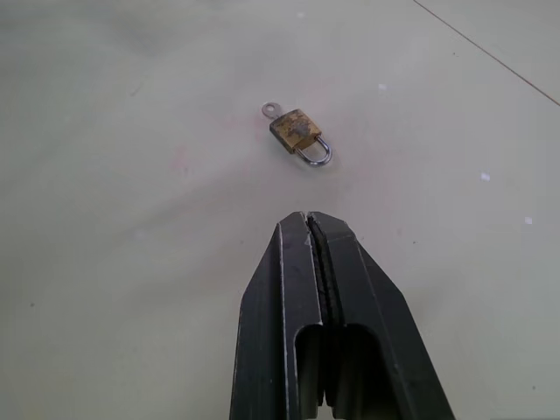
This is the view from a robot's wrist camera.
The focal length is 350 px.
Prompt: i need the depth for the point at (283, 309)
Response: 6.1cm, roughly.

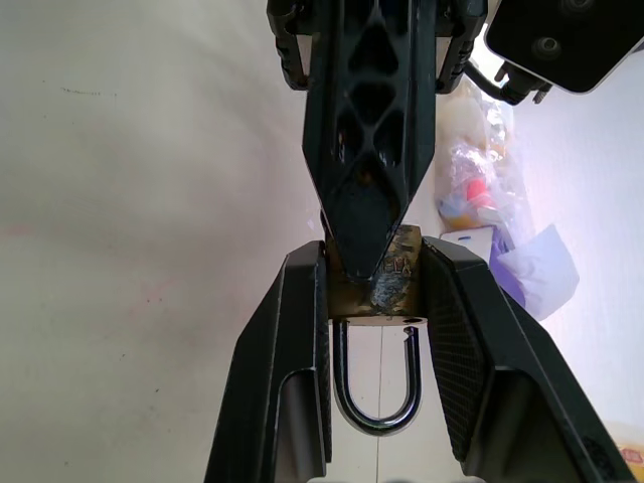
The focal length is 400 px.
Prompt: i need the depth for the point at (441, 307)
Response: 7.7cm, roughly.

